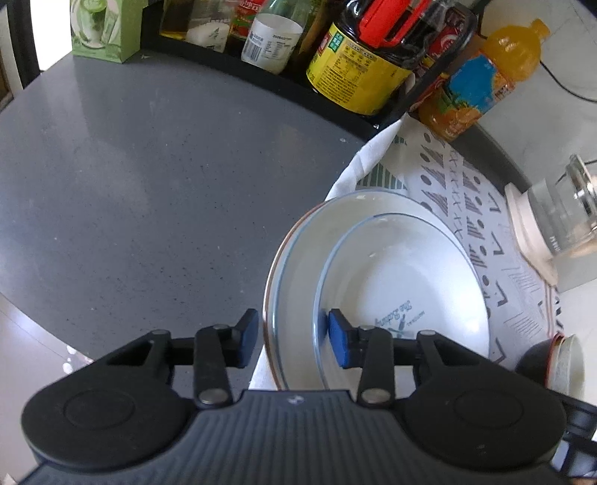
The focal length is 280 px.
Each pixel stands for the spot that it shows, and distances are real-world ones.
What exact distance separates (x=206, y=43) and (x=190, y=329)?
0.285 m

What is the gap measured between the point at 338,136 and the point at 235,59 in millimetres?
142

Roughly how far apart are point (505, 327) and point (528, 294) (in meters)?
0.129

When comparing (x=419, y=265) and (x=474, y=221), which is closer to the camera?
(x=419, y=265)

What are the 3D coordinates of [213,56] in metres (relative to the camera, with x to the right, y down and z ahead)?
(-0.089, -0.210, 0.238)

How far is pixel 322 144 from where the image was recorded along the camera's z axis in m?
0.267

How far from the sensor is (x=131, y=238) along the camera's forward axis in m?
0.171

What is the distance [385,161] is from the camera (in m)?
0.290

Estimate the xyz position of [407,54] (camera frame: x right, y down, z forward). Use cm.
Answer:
(10.7, -18.7, 20.2)

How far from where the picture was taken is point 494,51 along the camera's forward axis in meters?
0.227

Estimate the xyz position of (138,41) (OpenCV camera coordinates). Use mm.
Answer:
(-180, -239, 212)

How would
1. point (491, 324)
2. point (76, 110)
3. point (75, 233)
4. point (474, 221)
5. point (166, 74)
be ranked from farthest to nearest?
point (474, 221), point (491, 324), point (166, 74), point (76, 110), point (75, 233)

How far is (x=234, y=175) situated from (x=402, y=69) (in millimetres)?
191

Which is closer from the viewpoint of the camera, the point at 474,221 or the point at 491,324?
the point at 491,324

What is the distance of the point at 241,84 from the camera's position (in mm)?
258

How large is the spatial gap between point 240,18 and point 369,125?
0.633ft

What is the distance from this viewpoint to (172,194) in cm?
19.3

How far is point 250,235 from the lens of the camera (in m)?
0.205

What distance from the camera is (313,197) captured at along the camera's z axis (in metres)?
0.238

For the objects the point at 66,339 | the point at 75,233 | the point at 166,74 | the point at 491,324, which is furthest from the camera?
the point at 491,324

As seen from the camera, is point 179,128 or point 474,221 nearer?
point 179,128

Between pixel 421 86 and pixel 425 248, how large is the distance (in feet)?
0.511

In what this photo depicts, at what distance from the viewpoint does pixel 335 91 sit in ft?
0.819
